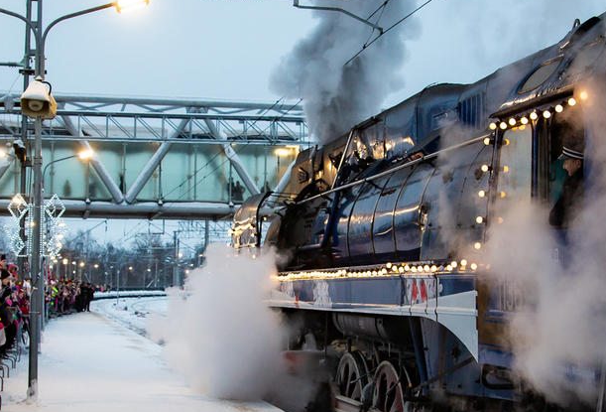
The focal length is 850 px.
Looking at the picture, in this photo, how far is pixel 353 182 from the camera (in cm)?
1019

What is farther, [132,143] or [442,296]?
[132,143]

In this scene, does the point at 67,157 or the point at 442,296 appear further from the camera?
the point at 67,157

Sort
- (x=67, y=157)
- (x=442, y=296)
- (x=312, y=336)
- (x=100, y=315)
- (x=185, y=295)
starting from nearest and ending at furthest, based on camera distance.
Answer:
(x=442, y=296) < (x=312, y=336) < (x=185, y=295) < (x=67, y=157) < (x=100, y=315)

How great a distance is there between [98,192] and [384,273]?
32.6 metres

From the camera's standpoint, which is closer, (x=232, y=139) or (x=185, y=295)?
(x=185, y=295)

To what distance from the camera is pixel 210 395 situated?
11175 millimetres

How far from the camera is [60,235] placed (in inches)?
1507

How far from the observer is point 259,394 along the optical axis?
11329mm

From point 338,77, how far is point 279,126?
21.3 m

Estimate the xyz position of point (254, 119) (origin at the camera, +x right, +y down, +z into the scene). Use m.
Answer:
(-1.96, -3.36, 34.19)

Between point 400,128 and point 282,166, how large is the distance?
83.0 feet

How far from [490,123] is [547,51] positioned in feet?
3.11

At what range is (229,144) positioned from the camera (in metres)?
34.1

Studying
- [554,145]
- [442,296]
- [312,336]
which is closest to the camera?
[554,145]

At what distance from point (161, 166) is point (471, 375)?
2937 cm

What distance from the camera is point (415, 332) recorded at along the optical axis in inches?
293

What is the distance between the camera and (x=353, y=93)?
43.8 feet

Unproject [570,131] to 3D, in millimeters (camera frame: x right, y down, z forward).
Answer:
(1582, -428, 5186)

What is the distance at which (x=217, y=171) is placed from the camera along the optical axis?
35.6 m

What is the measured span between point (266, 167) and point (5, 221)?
49417 millimetres

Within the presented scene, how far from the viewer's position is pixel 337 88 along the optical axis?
529 inches

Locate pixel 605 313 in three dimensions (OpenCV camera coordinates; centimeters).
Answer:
(164, 59, 467)
